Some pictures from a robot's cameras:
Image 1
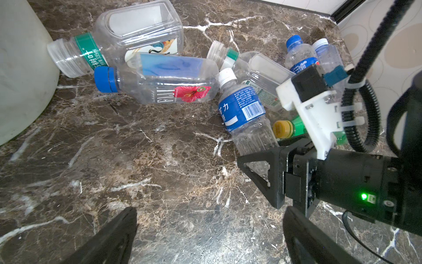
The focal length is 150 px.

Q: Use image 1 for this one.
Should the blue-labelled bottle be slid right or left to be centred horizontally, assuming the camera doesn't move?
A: Left.
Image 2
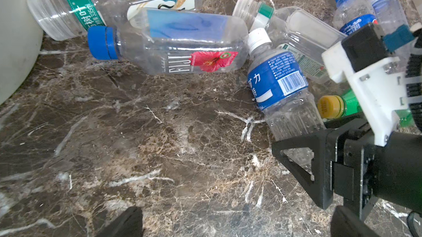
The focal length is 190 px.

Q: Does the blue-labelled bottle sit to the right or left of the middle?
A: Right.
